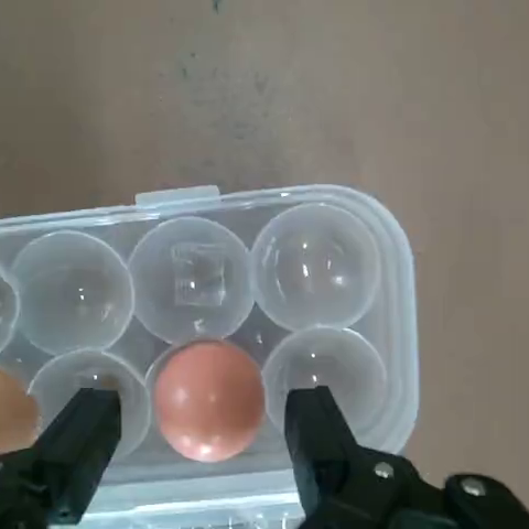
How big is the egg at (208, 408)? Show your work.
True size: about 4.2 cm
Edges: (208, 342), (208, 461)
Size in the image = 461 - 342 = 119 px
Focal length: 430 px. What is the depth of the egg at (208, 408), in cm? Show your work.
Depth = focal length * true size / size in the image = 430 * 4.2 / 119 = 15.2 cm
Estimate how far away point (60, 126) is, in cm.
18.6
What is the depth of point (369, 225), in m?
0.153
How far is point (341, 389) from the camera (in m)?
0.177
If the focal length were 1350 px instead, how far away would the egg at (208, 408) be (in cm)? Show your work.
Depth = focal length * true size / size in the image = 1350 * 4.2 / 119 = 47.6 cm
